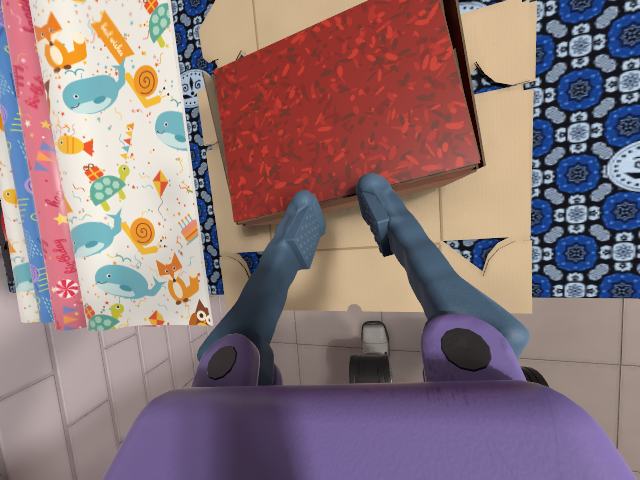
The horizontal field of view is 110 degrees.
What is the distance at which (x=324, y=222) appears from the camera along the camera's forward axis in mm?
136

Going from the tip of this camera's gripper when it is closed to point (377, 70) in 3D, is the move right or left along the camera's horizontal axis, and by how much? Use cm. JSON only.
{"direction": "right", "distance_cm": 2.3}

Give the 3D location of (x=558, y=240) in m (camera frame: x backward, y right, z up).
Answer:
(-0.192, 0.203, 0.000)

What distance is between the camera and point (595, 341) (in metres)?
0.804

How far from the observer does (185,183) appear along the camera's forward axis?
0.898 ft

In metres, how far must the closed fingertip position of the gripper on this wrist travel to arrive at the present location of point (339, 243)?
0.103

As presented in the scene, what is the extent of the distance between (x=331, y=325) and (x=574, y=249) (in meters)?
0.943

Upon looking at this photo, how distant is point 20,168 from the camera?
0.310 m

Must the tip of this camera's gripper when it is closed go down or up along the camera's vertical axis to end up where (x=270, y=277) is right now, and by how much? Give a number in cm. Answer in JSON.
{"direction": "down", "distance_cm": 3.7}

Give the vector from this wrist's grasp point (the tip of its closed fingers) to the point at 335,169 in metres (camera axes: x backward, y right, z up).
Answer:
(-0.009, -0.002, 0.024)

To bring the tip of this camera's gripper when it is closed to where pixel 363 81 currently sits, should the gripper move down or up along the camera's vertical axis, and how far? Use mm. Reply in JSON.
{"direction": "up", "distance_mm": 78}

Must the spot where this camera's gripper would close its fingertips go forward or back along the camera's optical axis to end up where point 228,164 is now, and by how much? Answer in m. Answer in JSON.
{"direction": "forward", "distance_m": 0.030}

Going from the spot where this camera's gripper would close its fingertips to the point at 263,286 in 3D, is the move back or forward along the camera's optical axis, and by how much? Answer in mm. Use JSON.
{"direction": "back", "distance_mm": 45}

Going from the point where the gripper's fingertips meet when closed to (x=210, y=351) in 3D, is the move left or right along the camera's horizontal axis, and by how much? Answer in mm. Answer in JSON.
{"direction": "left", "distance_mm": 46}

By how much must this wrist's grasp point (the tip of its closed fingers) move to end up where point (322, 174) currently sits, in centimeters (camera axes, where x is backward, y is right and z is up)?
(-1.1, -1.0, 2.1)

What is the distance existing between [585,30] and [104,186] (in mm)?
508

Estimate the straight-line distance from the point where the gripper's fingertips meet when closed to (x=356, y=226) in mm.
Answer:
97

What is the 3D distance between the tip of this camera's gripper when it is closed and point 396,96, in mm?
73

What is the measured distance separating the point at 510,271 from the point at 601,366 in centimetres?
112.1

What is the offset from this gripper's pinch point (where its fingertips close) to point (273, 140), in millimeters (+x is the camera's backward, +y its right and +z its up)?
(-21, -44, 47)
